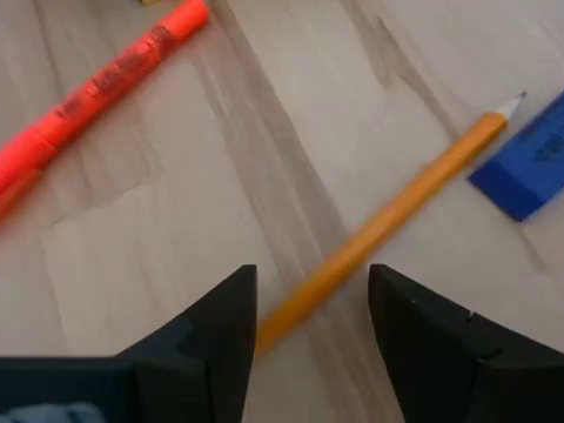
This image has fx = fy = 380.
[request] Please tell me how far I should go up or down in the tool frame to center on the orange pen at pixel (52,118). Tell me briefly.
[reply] Shift 0.040 m up.
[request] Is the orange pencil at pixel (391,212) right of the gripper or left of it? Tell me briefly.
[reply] Right for the orange pencil at pixel (391,212).
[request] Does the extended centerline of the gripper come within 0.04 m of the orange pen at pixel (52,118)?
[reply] no
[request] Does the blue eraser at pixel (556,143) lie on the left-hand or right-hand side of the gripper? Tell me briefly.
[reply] Confirmed: right.
